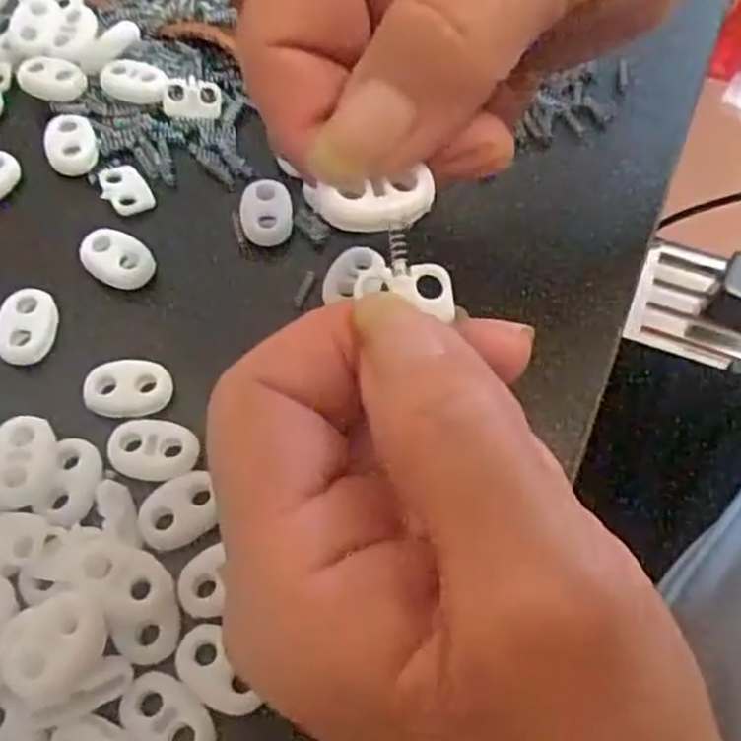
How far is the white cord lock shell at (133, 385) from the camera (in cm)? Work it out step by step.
Edges: (82, 390), (173, 389)
Real size ≈ 2.4 cm
Size in pixels = √((173 − 82)² + (390 − 389)²) = 91 px
Focal length ≈ 770 px
Depth = focal length × real size ÷ size in pixels = 770 × 2.4 ÷ 91 = 20.3 cm
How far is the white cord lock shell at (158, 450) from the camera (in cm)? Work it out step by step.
Edges: (107, 450), (199, 450)
Real size ≈ 2.3 cm
Size in pixels = 199 − 107 = 92 px
Depth = focal length × real size ÷ size in pixels = 770 × 2.3 ÷ 92 = 19.2 cm
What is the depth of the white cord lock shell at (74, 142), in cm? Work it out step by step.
Edges: (71, 114), (71, 177)
Real size ≈ 2.0 cm
Size in pixels = 177 − 114 = 63 px
Depth = focal length × real size ÷ size in pixels = 770 × 2.0 ÷ 63 = 24.4 cm
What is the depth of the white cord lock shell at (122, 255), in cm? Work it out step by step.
Edges: (79, 259), (154, 259)
Real size ≈ 2.2 cm
Size in pixels = 154 − 79 = 75 px
Depth = focal length × real size ÷ size in pixels = 770 × 2.2 ÷ 75 = 22.6 cm
